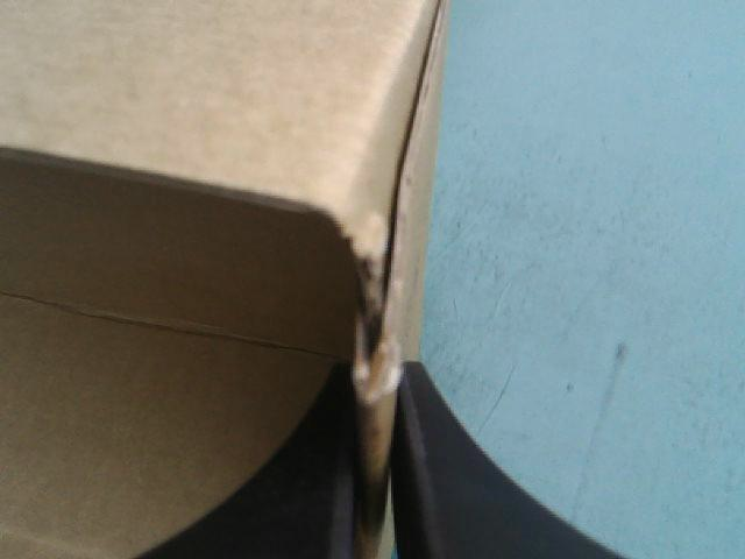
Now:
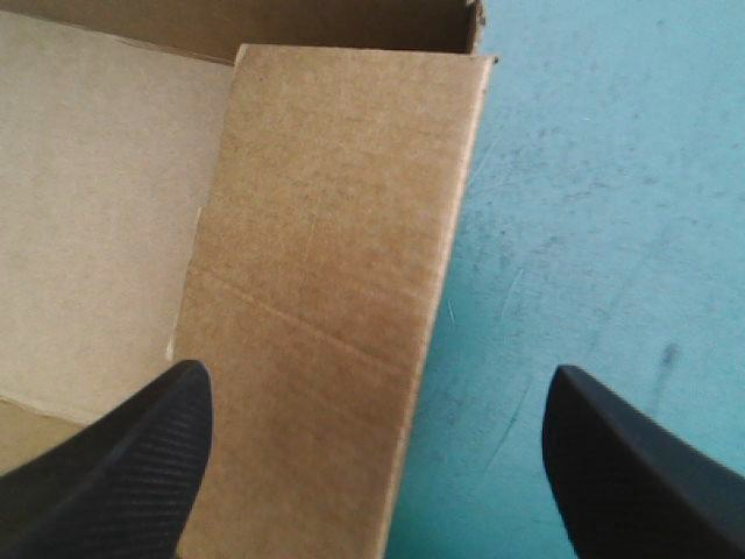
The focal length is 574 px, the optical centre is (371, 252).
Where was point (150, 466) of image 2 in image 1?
on the gripper
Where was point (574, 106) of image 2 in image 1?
[546, 181]
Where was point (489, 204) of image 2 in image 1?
[488, 236]
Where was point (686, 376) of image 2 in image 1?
[635, 369]
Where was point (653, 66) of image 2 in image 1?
[597, 163]
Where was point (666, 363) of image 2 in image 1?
[619, 358]
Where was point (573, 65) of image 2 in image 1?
[544, 157]
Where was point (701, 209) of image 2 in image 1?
[636, 253]
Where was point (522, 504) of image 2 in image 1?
[511, 465]
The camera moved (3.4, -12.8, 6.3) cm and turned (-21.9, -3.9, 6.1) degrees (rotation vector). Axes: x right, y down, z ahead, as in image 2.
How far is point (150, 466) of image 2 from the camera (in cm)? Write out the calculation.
In image 1: it moves with the camera, so can't triangulate
Depth by eye ~ 9.3 cm
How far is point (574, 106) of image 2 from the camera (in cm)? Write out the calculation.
In image 1: (546, 181)
Lens distortion: small
Without the rotation = (546, 181) rotated by (21.9, 3.9, -6.1) degrees = (596, -96)
Shift in y = -96 - 106 = -202 px
Pixels from centre = -96 - 252 = -348 px
Depth = (focal length * move down - pixels from centre * move ahead) / shift = (574 * (-12.8) - (-348) * 6.3) / (-202) = (-7347.2 - (-2192.4)) / (-202) = -5154.8 / (-202) = 25.5 cm
